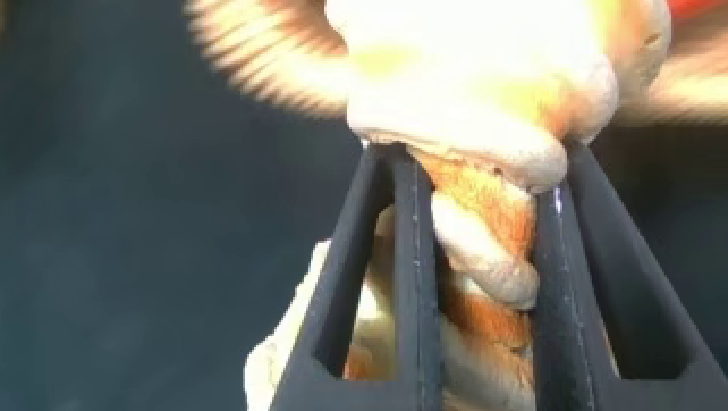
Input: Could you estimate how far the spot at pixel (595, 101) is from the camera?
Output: Around 10 centimetres.
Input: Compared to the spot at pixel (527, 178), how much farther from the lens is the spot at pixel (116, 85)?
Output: Around 13 centimetres.
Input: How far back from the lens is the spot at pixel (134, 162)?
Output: Around 23 centimetres.
